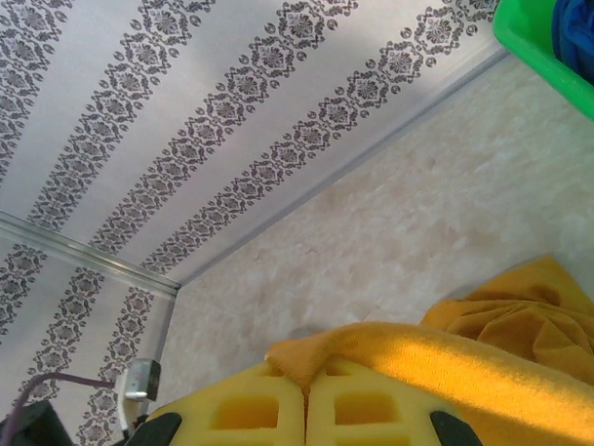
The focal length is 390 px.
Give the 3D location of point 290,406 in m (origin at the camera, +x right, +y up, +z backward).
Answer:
(-0.001, -0.032, -0.065)

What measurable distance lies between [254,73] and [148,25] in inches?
5.93

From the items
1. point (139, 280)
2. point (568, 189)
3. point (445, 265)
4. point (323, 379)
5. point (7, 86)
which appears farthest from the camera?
point (139, 280)

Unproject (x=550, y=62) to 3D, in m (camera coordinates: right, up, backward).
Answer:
(0.198, 0.125, -0.296)

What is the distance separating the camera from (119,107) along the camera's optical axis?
615 mm

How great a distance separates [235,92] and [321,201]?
22.3 centimetres

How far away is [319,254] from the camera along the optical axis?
1.943 feet

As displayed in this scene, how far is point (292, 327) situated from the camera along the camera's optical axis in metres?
0.562

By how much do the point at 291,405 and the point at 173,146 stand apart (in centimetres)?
66.7

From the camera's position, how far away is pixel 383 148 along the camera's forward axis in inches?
23.18

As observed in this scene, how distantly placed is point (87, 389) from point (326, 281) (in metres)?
0.632

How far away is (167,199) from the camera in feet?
2.565

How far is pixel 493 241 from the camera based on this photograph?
379mm

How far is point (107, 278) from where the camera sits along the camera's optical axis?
0.955 meters

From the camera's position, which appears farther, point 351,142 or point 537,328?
point 351,142

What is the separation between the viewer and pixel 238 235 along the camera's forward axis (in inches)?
33.31

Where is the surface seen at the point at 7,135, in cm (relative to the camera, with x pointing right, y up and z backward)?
(-50.8, 15.4, -66.9)

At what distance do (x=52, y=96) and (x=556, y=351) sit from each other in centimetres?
72.2

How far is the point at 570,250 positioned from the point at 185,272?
0.857 metres

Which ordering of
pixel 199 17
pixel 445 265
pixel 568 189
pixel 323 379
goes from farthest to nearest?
pixel 199 17
pixel 445 265
pixel 568 189
pixel 323 379

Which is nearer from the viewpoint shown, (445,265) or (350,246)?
(445,265)

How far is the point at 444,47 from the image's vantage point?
0.506 meters

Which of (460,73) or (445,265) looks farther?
(460,73)
